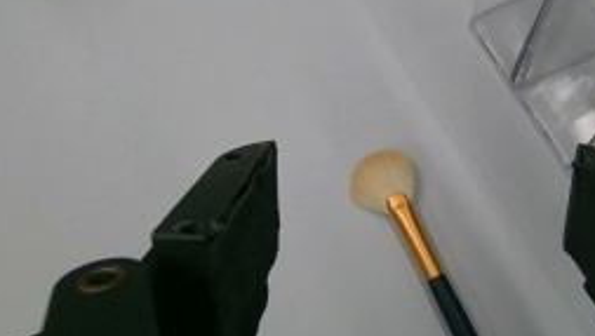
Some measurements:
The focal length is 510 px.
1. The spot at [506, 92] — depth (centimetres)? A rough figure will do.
21 cm
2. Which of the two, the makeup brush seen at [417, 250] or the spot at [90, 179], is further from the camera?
the spot at [90, 179]
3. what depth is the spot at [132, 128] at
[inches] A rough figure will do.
10 in
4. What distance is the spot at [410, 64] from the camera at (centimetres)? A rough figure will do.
22 cm
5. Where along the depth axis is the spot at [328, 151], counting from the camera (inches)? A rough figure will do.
9 in
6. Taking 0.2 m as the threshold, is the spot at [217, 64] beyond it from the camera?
yes
